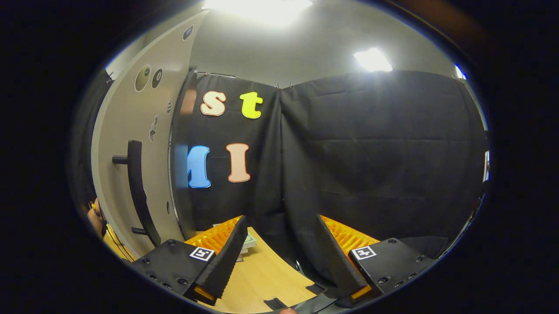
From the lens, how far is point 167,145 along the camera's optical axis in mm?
288

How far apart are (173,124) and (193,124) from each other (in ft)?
1.63

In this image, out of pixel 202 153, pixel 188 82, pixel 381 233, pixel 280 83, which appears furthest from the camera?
pixel 280 83

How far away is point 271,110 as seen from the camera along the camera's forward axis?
41.64 inches

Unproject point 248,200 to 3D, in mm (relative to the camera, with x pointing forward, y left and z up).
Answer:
(946, 226, -331)

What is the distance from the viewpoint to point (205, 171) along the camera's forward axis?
2.493 ft

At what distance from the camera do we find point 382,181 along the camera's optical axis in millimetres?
545

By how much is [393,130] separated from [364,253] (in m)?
0.72

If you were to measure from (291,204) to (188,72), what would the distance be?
961mm

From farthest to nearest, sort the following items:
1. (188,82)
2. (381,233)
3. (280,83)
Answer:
(280,83) → (381,233) → (188,82)

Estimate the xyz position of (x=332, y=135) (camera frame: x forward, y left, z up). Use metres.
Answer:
(0.742, -0.299, 0.157)

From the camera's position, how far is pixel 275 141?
1.02m

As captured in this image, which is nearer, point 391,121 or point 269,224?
point 391,121

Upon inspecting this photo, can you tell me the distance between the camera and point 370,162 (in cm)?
59.3

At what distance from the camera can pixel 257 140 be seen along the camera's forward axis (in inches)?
39.13

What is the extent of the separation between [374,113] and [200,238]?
32.70 inches

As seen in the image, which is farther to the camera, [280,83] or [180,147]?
[280,83]

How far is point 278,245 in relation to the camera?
0.90 meters

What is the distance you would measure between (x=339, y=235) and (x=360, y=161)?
2.118 feet

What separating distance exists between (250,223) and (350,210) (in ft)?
2.34

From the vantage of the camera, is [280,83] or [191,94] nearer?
[191,94]

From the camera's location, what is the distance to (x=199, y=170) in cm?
73.3

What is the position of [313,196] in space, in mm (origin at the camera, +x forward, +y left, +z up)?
(791, -197, -242)
